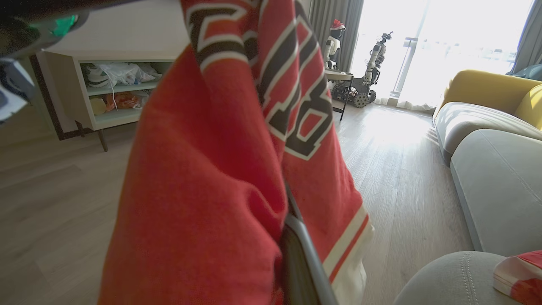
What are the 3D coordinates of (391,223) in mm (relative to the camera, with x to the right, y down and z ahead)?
(525, 303, 906)

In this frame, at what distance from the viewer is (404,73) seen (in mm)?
3356

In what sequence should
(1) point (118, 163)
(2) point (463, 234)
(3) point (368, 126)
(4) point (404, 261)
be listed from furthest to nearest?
(3) point (368, 126), (1) point (118, 163), (2) point (463, 234), (4) point (404, 261)

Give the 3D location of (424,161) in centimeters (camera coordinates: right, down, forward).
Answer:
(116.0, 6.0, 156.9)

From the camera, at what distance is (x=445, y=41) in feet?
9.782

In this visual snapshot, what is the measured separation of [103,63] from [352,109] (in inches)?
109.99

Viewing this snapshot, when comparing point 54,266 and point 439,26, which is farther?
point 439,26

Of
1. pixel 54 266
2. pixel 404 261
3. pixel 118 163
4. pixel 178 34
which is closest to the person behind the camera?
pixel 54 266

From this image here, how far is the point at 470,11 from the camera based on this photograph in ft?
9.019

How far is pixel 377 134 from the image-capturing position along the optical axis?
201.9 cm

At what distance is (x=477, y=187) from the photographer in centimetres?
88.5

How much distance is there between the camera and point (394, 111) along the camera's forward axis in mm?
3163

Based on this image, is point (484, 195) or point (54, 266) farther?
point (484, 195)

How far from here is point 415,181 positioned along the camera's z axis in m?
1.258

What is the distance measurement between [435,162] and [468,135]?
32.9 centimetres

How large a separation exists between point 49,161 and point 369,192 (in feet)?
5.544

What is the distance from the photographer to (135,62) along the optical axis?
4.227 feet

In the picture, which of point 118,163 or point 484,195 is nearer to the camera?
point 484,195

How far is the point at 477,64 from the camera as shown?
2838 mm

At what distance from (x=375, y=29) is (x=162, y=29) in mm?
3256

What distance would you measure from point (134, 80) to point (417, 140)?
2.391m

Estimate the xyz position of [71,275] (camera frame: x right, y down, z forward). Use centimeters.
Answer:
(-55.2, 34.0, 56.6)

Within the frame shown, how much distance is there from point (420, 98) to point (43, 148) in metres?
4.356
